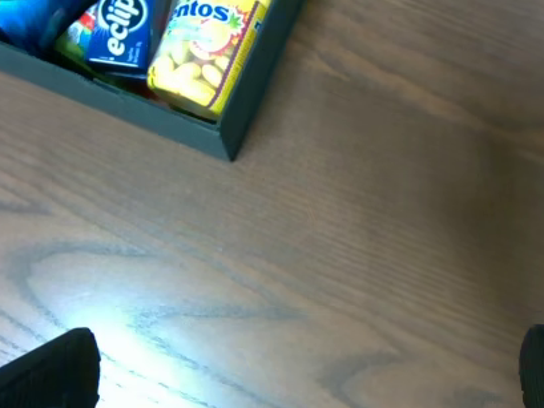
Q1. What's the as-the-crow-flies distance from the spot at (83, 371) to the spot at (107, 307)? Report lengths in millimeters.
A1. 231 mm

Q2. For this photo, is the spot at (96, 374) or the spot at (67, 121) closer to the camera?
A2. the spot at (96, 374)

Q3. Pick the farther one: the spot at (83, 371) or the spot at (516, 364).
A3. the spot at (516, 364)

Q4. distance camera the spot at (459, 0)
Report lengths in millimeters.
A4. 344 mm

